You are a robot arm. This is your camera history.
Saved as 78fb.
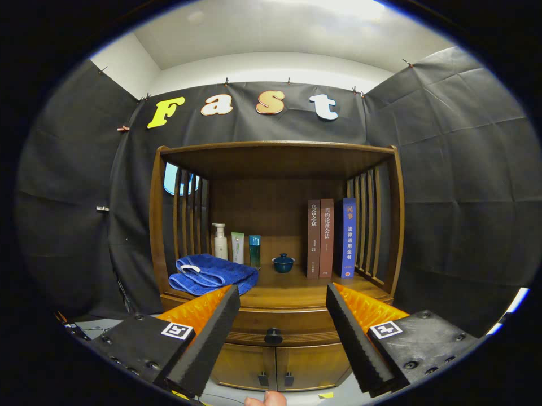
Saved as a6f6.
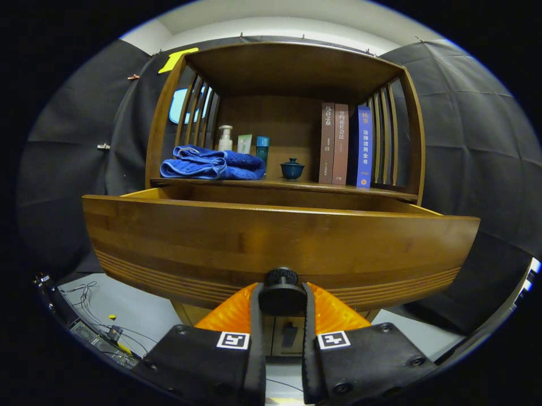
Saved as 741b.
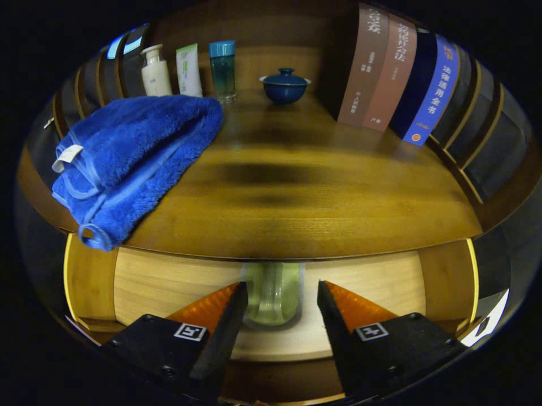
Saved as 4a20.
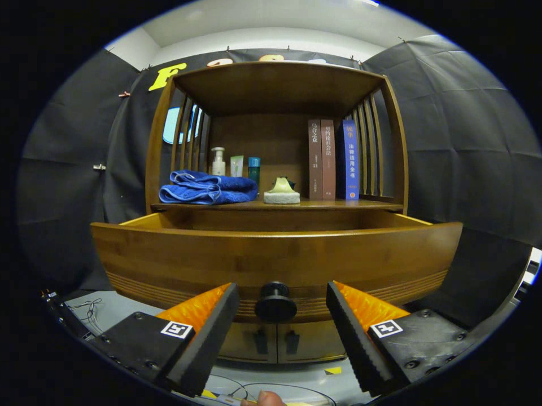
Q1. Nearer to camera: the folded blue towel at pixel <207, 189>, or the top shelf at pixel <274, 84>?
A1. the folded blue towel

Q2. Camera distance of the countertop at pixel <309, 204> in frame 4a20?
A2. 0.345 metres

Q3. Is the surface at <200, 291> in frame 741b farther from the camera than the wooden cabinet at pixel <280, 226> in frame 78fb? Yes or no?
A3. no

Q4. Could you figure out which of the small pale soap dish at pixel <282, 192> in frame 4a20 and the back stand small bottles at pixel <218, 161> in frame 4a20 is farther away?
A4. the back stand small bottles

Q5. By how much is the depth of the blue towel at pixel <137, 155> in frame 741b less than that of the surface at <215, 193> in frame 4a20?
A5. 0.220 metres

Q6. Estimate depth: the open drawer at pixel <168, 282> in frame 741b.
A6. 0.192 metres

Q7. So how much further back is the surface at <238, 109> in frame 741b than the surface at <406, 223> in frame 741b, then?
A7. 0.112 metres

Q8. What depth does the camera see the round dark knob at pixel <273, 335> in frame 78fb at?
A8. 0.281 metres

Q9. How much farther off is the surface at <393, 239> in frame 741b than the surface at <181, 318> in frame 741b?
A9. 0.038 metres

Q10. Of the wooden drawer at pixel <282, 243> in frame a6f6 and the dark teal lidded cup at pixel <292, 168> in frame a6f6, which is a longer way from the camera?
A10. the dark teal lidded cup

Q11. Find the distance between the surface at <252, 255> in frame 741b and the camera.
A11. 0.110 metres

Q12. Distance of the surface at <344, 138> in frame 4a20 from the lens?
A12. 0.468 metres

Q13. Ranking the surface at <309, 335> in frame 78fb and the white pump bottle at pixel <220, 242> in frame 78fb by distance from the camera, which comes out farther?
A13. the white pump bottle at pixel <220, 242> in frame 78fb

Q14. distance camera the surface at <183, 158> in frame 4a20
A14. 0.474 metres

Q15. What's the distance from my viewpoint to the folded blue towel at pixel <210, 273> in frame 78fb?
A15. 0.388 metres

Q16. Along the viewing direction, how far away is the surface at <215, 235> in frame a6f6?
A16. 0.142 metres

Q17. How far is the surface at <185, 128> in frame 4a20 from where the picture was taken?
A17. 0.467 metres

